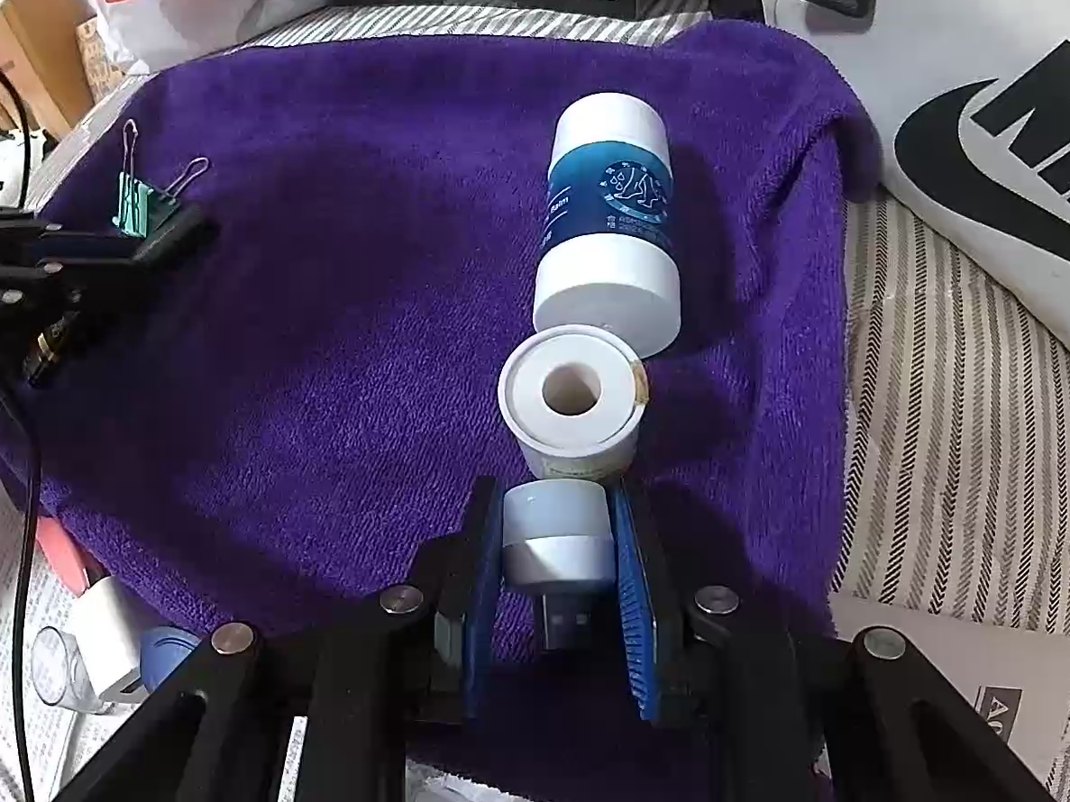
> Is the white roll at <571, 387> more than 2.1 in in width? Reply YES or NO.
NO
